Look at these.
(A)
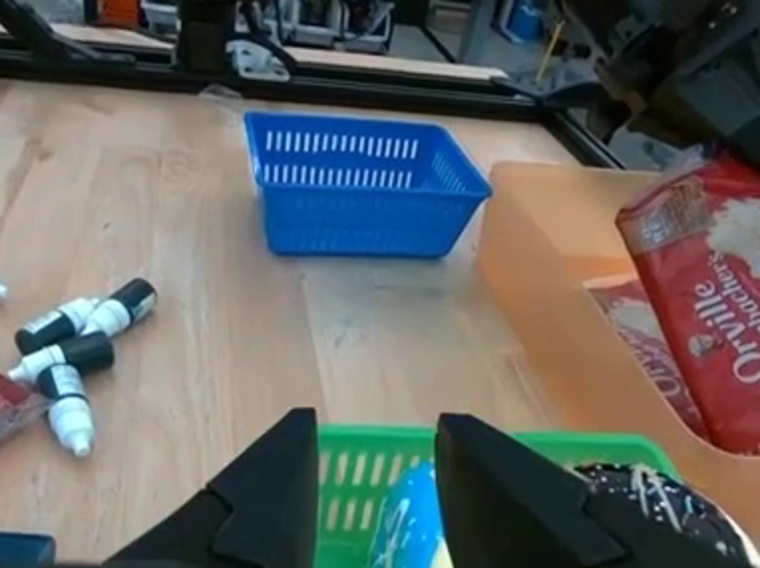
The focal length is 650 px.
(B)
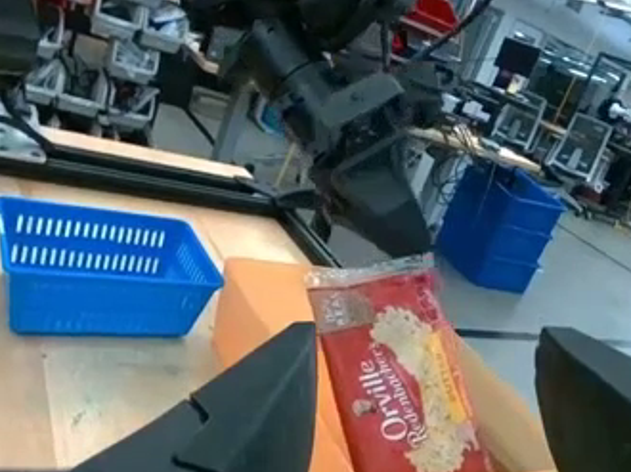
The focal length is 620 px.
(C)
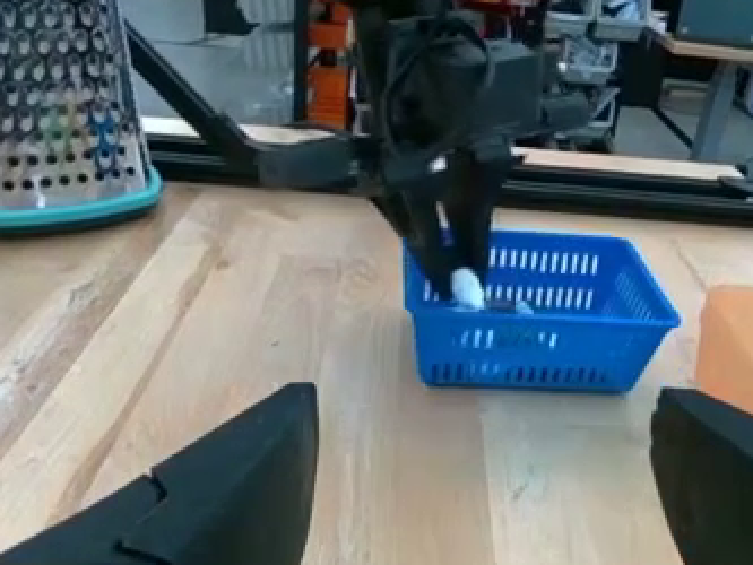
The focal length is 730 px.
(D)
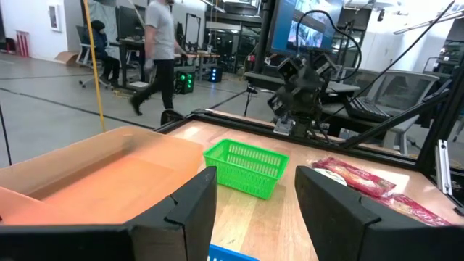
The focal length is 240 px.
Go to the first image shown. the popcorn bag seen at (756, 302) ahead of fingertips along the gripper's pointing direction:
18.7 centimetres
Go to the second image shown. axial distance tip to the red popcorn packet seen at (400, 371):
22.6 centimetres
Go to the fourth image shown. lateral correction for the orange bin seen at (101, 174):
25.4 centimetres to the left
